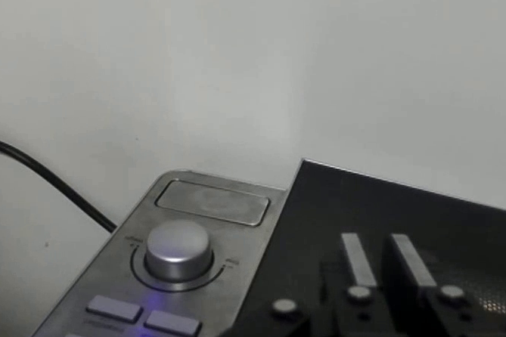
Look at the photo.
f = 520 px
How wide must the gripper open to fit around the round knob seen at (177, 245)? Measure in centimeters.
3.1 centimeters
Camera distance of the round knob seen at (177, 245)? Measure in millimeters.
240 millimeters
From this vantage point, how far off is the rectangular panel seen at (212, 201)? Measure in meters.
0.288 meters
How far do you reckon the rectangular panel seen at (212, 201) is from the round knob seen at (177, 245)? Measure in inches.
2.1 inches
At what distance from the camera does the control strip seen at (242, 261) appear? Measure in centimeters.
25.1 centimeters
